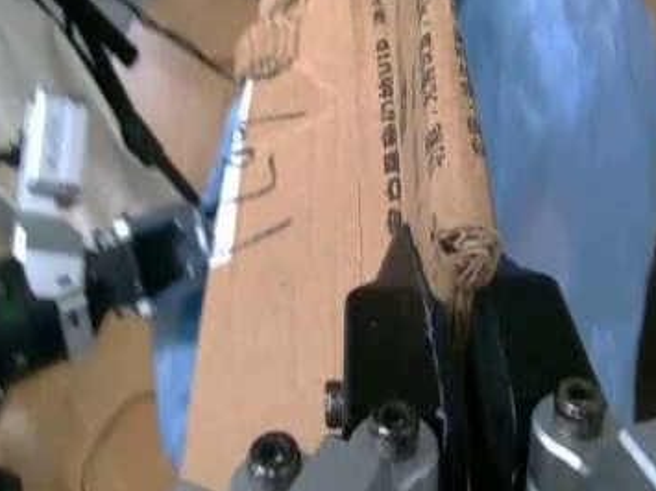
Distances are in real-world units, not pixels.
est. distance the point at column 176, row 100 to the point at column 388, row 120 = 1.9 metres
closer: the point at column 372, row 89 or the point at column 145, row 410 = the point at column 372, row 89
the point at column 176, row 100 camera depth = 2.0 metres
the point at column 135, row 347 z-depth = 1.6 metres
camera-to-point at column 461, row 320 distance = 0.1 metres
estimated 3D distance, the point at column 461, row 320 to the point at column 145, row 410 = 1.5 metres
